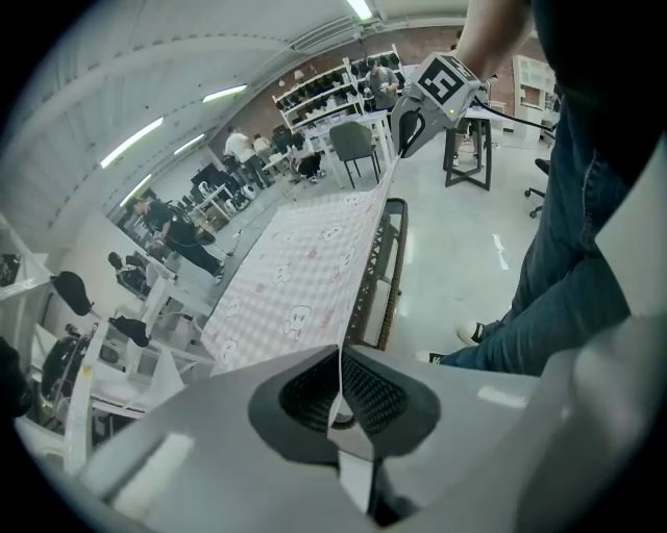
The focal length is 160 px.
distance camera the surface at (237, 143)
266.9 cm
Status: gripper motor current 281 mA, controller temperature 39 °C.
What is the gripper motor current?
The gripper motor current is 281 mA.
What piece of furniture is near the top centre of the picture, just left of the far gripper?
A dark green-grey chair
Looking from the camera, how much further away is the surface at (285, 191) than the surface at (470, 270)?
193.3 cm
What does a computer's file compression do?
It encodes data so that a file takes up less storage space.
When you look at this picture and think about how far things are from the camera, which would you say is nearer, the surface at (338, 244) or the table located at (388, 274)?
The table located at (388, 274)
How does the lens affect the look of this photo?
It gives a wide fisheye view with curved lines and dark corners.
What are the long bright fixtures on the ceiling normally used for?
Lighting the room
